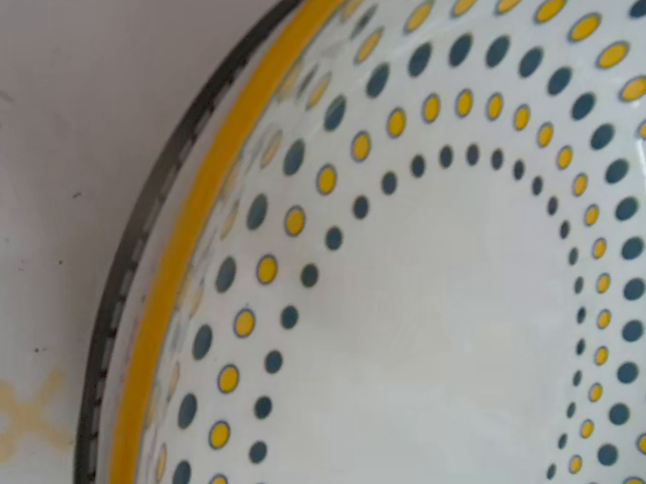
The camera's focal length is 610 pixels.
(1) quick check: point 527,374 or point 299,266 closer to cam?
Solution: point 299,266
(2) What's the camera's distance to point 400,427? No need to be exact.
Solution: 0.18 m
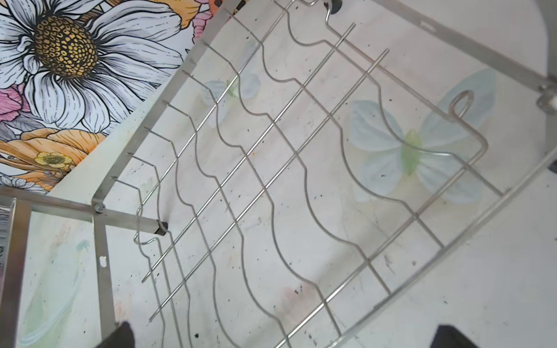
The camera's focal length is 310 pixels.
(3) quick check: point 125,333 or point 484,242 closer to cam?
Solution: point 125,333
(4) What's the camera's distance to point 101,162? No need to be exact.
Solution: 0.57 m
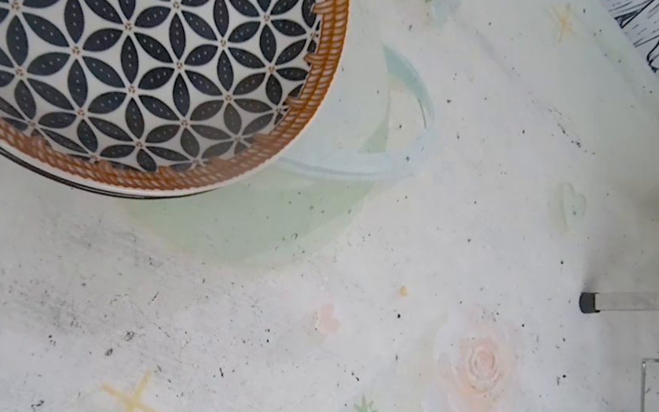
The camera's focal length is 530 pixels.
(5) quick check: point 104,359 or point 413,21 closer to cam?
Solution: point 104,359
(6) What's the camera's distance to point 294,314? No need to be exact.
Solution: 0.29 m
